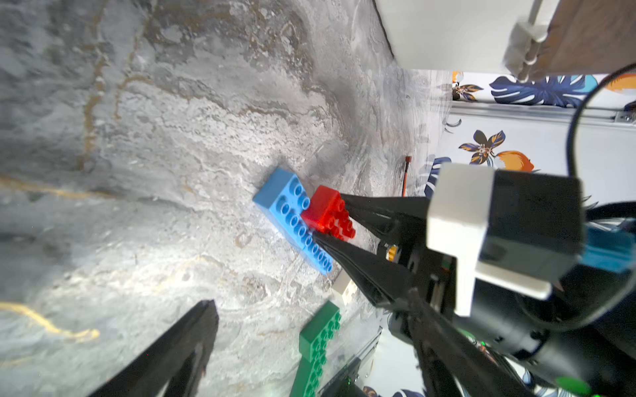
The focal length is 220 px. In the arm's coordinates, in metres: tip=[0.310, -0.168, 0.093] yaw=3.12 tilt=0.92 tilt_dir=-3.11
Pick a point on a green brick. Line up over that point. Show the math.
Green brick: at (316, 334)
Spot straight below the gripper: (210, 238)
Gap right in the image ≈ 0.091 m
Gap up in the image ≈ -0.177 m
Image right, in the arm's axes = (cos(yaw), sin(yaw)) = (cos(3.12), sin(3.12)) = (-1.000, 0.022)
Image up, in the arm's axes = (-sin(yaw), cos(yaw)) = (-0.022, -1.000)
Move = gap right × image right + gap up × image up = 0.091 × (-1.000, 0.022) + (-0.177) × (-0.022, -1.000) = (-0.087, 0.179) m
New position = tip + move = (0.310, -0.168) + (-0.087, 0.179) = (0.223, 0.011) m
Length of the move = √((-0.087)² + 0.179²) = 0.199 m
Lined up before moving (within 0.02 m)? 0.199 ≥ 0.02, so no
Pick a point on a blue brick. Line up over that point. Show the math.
Blue brick: at (281, 199)
Spot straight below the gripper: (210, 238)
Gap right in the image ≈ 0.045 m
Gap up in the image ≈ 0.015 m
Image right, in the arm's axes = (cos(yaw), sin(yaw)) = (cos(3.12), sin(3.12)) = (-1.000, 0.022)
Image up, in the arm's axes = (-sin(yaw), cos(yaw)) = (-0.022, -1.000)
Move = gap right × image right + gap up × image up = 0.045 × (-1.000, 0.022) + 0.015 × (-0.022, -1.000) = (-0.045, -0.014) m
New position = tip + move = (0.310, -0.168) + (-0.045, -0.014) = (0.265, -0.182) m
Length of the move = √((-0.045)² + (-0.014)²) = 0.047 m
Lined up before moving (within 0.02 m)? 0.047 ≥ 0.02, so no
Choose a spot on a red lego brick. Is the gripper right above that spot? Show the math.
Red lego brick: at (325, 217)
Spot straight below the gripper: (210, 238)
Gap right in the image ≈ 0.078 m
Gap up in the image ≈ -0.009 m, ignoring height (the point only appears above the landing spot because of the viewpoint)
Image right, in the arm's axes = (cos(yaw), sin(yaw)) = (cos(3.12), sin(3.12)) = (-1.000, 0.022)
Image up, in the arm's axes = (-sin(yaw), cos(yaw)) = (-0.022, -1.000)
Move = gap right × image right + gap up × image up = 0.078 × (-1.000, 0.022) + (-0.009) × (-0.022, -1.000) = (-0.078, 0.011) m
New position = tip + move = (0.310, -0.168) + (-0.078, 0.011) = (0.232, -0.157) m
Length of the move = √((-0.078)² + 0.011²) = 0.079 m
Lined up (within 0.02 m)? 0.079 ≥ 0.02, so no
